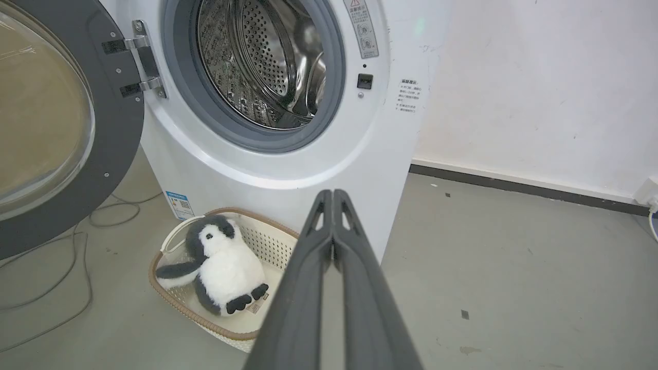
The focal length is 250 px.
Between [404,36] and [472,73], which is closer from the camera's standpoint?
[404,36]

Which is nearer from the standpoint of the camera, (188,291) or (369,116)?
(369,116)

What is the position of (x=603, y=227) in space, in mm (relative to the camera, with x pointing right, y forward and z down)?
(949, 821, 152)

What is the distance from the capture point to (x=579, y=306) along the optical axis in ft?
1.971

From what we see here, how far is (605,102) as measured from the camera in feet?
2.315

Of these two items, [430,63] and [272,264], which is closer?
[430,63]

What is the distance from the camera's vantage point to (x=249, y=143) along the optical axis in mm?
521

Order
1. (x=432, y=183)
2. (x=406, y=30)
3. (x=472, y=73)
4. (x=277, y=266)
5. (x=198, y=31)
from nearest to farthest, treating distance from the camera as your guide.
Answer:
(x=406, y=30)
(x=198, y=31)
(x=277, y=266)
(x=472, y=73)
(x=432, y=183)

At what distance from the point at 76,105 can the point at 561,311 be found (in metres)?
1.093

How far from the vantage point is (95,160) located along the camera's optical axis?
425 millimetres

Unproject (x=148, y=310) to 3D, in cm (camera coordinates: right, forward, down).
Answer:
(-41.6, 56.5, 29.3)

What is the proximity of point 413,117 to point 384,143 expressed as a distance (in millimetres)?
62

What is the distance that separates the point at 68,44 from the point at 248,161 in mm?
333

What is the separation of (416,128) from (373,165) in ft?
0.321

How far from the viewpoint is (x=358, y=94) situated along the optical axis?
404 mm

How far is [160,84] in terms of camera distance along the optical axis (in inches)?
19.24

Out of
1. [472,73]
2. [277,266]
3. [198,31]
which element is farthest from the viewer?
[472,73]

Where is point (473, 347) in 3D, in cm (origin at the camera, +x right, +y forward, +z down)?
(31.4, 53.1, 35.7)

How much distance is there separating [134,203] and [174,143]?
0.464m

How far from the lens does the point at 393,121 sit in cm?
39.3

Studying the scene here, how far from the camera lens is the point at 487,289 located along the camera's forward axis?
64.2 cm

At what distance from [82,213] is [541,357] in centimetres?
96.0

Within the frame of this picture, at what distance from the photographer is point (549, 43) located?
66.1 centimetres
